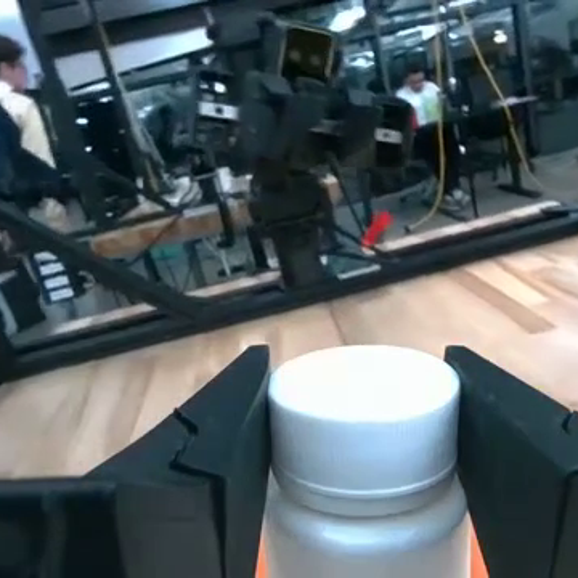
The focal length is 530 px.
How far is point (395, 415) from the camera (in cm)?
8.4
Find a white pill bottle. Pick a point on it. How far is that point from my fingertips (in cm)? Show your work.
Where the fingertips would meet: at (367, 378), depth ≈ 10.9 cm
White pill bottle: at (366, 521), depth ≈ 8.7 cm
Forward = object depth − fingertip depth = 8.7 − 10.9 = -2.2 cm
Right of the fingertips ≈ -0.2 cm
Down from the fingertips ≈ 2.0 cm
Straight-line distance = √(forward² + right² + down²) = √((-2.2)² + (-0.2)² + 2.0²) = 3.0 cm
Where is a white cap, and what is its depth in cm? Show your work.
Pixel: (363, 398)
Edges: (272, 430), (456, 430)
Apparent size = 456 − 272 = 184 px
Physical size ≈ 3.1 cm
Distance = focal length × physical size ÷ apparent size = 530 × 3.1 ÷ 184 = 8.9 cm
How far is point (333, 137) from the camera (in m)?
0.417
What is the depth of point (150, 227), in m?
1.549
